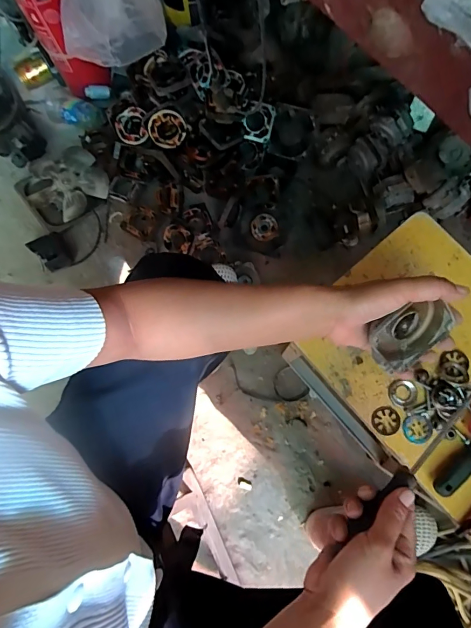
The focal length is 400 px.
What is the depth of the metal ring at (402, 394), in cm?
47.6
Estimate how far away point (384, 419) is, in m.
0.47
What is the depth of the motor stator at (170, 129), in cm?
88.1
